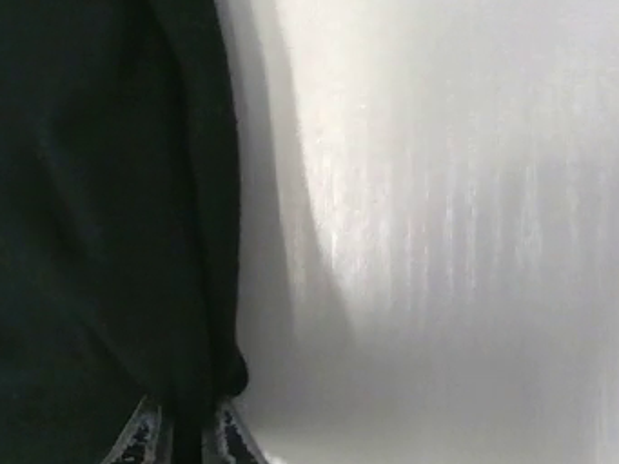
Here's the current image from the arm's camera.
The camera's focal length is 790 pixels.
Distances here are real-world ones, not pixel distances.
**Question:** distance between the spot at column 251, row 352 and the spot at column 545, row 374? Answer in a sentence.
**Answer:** A straight line from the spot at column 251, row 352 to the spot at column 545, row 374 would be 51 mm long.

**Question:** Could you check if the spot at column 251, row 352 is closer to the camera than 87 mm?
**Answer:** nope

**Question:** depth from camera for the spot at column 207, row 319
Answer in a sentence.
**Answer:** The z-distance from the camera to the spot at column 207, row 319 is 141 mm.

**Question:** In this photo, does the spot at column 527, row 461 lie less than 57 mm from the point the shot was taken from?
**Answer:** nope

